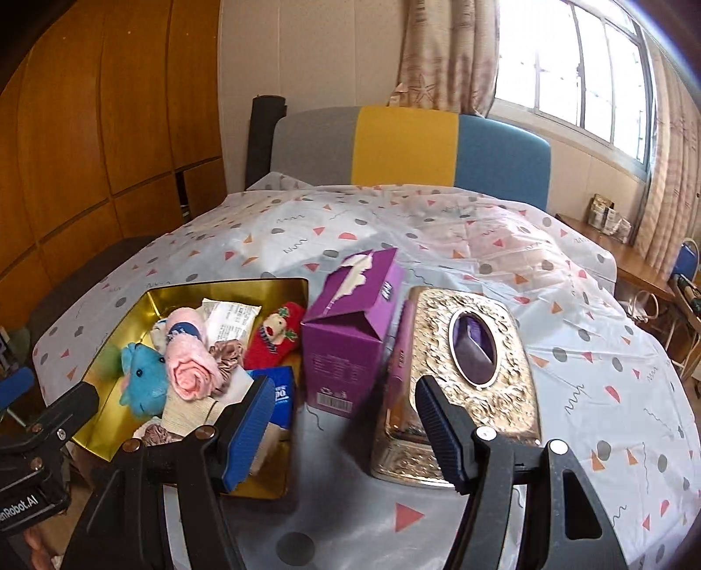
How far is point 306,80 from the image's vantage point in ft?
3.12

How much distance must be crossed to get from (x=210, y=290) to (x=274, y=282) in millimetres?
103

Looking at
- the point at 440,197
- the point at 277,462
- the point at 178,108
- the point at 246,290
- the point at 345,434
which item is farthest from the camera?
the point at 178,108

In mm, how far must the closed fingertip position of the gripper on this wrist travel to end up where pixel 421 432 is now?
62

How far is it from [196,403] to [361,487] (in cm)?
15.6

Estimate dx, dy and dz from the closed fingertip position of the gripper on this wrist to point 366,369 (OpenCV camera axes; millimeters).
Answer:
(16, 12, 69)

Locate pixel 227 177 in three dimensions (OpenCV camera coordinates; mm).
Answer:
(-707, -777, 1392)

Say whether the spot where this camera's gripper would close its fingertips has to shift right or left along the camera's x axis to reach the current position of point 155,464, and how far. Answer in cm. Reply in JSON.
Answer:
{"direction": "left", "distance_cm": 6.0}

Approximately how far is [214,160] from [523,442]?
1684 mm

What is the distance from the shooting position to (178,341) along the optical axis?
19.1cm

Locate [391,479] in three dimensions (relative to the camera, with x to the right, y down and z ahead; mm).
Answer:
(40, 143, 188)

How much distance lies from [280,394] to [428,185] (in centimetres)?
87.2

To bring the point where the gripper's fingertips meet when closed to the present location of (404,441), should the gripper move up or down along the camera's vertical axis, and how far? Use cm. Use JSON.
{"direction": "down", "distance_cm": 4.7}

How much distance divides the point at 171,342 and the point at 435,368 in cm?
21.3

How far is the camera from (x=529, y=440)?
0.13 meters

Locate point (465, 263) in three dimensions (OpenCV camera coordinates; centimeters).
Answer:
(26.2, -9.2, 53.6)

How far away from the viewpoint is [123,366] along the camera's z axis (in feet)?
0.85

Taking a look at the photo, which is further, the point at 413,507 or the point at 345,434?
the point at 345,434

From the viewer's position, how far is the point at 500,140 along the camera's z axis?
0.71 m

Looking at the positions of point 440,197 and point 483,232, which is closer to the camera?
point 483,232

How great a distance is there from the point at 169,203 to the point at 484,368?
4.593 ft

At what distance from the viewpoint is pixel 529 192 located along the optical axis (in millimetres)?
737

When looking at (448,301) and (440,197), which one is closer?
(448,301)

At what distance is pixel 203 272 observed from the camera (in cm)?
47.4

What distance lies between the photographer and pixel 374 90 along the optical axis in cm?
91.8

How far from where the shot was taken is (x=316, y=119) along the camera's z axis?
0.89 meters

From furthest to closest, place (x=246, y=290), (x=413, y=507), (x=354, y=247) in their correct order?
(x=354, y=247)
(x=246, y=290)
(x=413, y=507)
